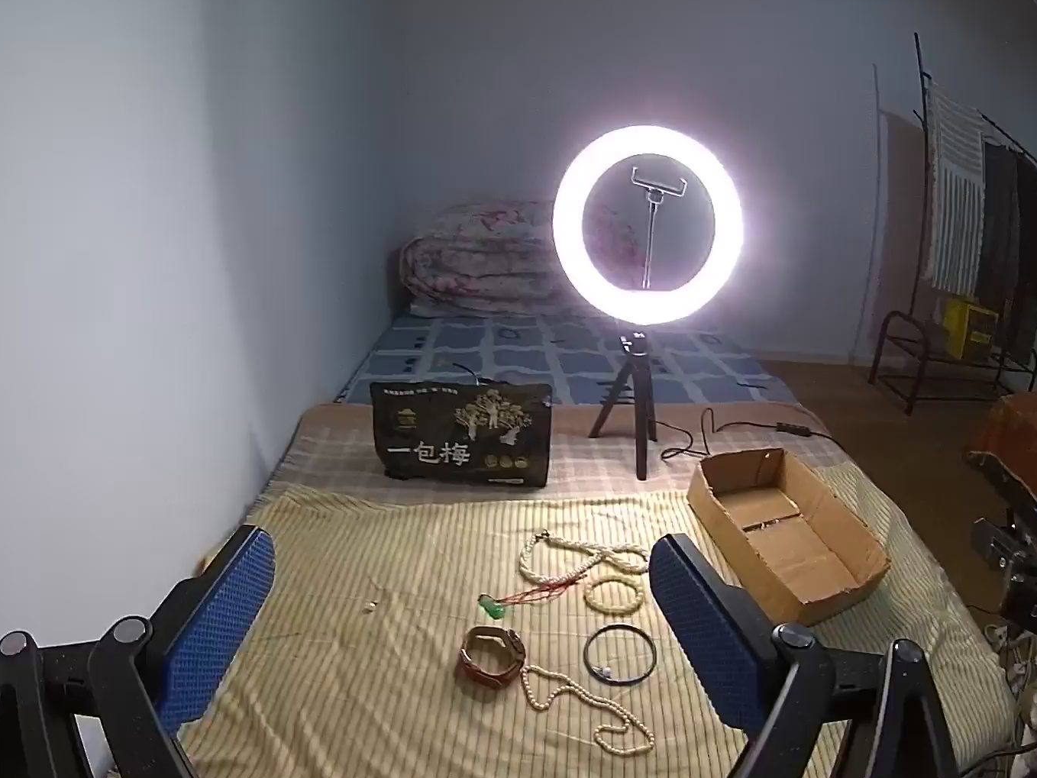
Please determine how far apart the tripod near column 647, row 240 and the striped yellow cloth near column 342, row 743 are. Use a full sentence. Measured in 3D, the distance from the tripod to the striped yellow cloth is 64.1 cm.
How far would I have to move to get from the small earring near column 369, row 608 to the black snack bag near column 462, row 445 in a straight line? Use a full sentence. A straight line from the small earring to the black snack bag would be 25.4 cm long.
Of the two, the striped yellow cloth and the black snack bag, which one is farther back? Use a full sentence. Between the striped yellow cloth and the black snack bag, the one lying at greater depth is the black snack bag.
